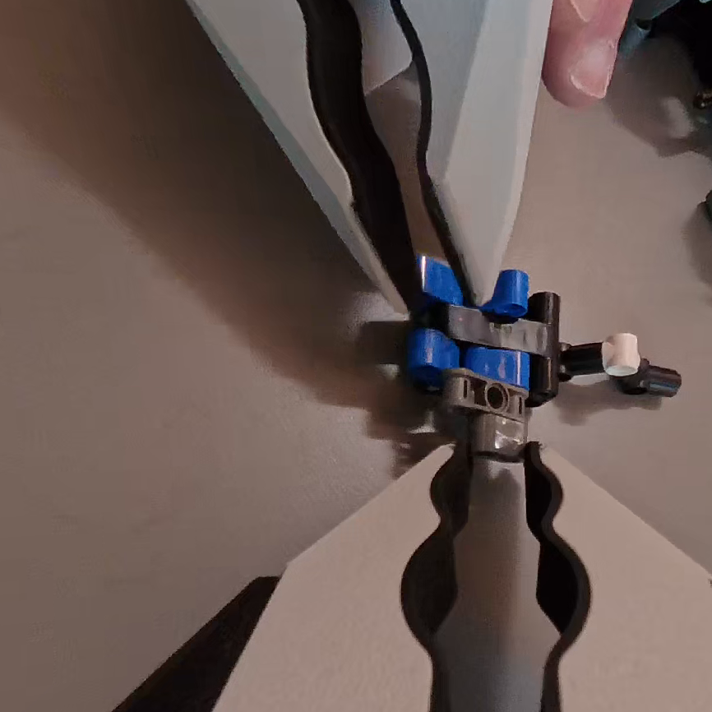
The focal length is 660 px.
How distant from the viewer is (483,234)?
0.128m

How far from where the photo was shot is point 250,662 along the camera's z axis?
0.258ft

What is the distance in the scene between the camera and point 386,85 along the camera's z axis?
0.192 meters

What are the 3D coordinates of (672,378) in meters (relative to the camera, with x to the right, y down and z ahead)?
(0.082, 0.006, 0.163)

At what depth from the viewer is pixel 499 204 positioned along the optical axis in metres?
0.125

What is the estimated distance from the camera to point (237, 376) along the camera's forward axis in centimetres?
15.3

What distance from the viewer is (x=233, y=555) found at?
5.36 inches

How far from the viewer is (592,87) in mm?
142

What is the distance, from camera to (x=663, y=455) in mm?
164

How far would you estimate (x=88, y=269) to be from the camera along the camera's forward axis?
0.515 feet
